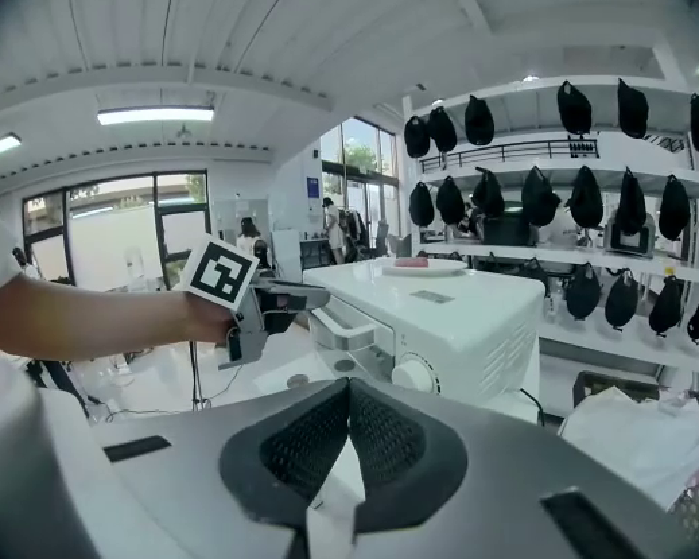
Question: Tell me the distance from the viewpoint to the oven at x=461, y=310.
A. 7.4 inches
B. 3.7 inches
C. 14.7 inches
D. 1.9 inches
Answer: A

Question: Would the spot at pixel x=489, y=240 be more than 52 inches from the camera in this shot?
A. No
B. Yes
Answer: A

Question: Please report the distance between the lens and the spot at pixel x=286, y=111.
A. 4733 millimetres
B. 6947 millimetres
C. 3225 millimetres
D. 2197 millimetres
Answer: D

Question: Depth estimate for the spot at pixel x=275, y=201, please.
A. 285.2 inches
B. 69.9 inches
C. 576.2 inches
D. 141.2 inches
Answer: D

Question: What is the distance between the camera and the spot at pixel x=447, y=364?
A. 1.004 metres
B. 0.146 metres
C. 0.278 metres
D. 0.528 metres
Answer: B

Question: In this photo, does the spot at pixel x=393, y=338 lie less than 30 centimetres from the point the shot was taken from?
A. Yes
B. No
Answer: A

